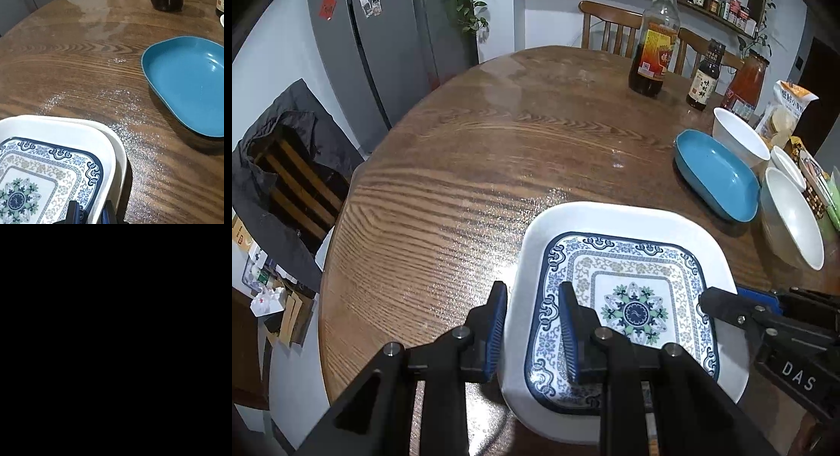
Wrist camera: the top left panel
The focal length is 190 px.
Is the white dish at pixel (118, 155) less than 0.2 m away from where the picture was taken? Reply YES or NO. YES
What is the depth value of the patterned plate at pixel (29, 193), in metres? About 0.132 m
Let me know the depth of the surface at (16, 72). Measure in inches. About 10.7 in
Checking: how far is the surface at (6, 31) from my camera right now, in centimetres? About 115.7 cm
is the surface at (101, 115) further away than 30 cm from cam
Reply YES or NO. NO
